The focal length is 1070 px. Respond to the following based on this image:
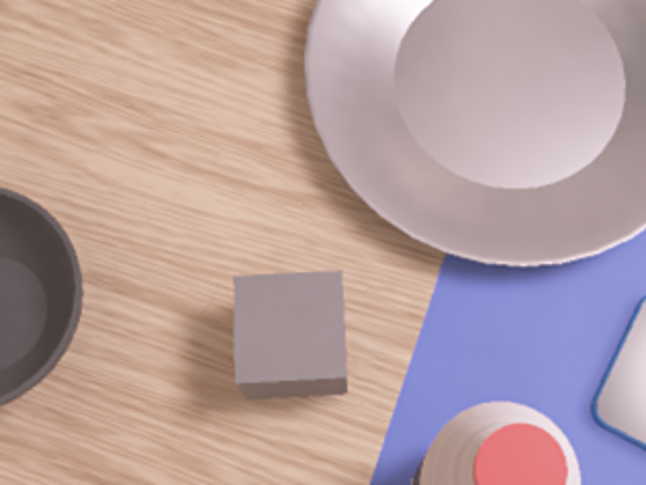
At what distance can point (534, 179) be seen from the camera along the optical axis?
1.808 ft

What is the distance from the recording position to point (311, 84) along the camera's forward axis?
0.550 meters

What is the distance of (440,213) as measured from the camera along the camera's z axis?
21.10 inches

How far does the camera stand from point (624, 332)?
0.527 metres

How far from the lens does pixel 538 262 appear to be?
1.702ft

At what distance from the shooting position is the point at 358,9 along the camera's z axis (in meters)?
0.571

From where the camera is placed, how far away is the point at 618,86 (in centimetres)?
56.4

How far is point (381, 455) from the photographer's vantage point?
519mm

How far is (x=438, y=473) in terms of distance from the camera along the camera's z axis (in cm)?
38.6
